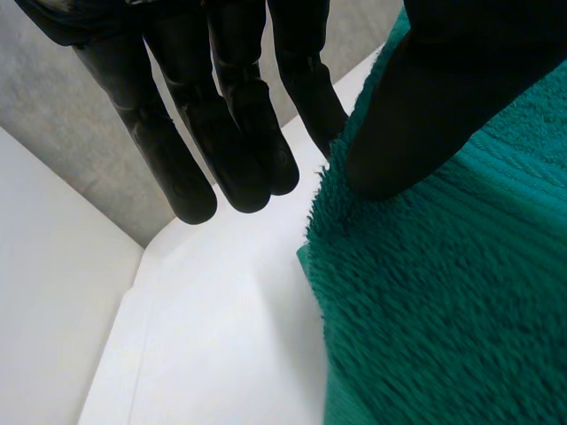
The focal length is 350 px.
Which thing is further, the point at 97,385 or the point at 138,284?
the point at 138,284

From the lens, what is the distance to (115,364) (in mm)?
331

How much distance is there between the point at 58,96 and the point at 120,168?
0.138 meters

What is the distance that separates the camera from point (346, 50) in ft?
1.964

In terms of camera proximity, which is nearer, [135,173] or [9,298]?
[9,298]

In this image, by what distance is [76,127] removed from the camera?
0.554m

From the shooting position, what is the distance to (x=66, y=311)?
375 mm

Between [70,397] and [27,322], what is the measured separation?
0.083 m

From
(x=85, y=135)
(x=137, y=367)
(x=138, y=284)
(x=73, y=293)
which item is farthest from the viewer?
(x=85, y=135)

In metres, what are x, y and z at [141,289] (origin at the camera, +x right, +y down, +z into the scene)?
(-0.188, 0.097, 0.455)

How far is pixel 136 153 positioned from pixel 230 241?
1.031 ft

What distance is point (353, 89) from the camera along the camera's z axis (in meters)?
0.518

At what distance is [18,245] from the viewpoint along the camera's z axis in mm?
387

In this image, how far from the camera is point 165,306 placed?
35.8cm

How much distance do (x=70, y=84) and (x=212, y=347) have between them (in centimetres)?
49.2

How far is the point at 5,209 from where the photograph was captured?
0.411 metres

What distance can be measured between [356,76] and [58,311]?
52.1 centimetres

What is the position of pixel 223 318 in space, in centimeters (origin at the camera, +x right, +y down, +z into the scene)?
(-4.8, 8.1, 27.3)

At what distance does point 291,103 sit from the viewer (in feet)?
1.999

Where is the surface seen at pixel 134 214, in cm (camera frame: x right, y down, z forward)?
(-27.1, -0.1, 62.6)

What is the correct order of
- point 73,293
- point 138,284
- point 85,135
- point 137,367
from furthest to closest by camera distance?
point 85,135, point 138,284, point 73,293, point 137,367

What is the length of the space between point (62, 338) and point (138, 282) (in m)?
0.143

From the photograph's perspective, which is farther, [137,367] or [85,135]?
[85,135]
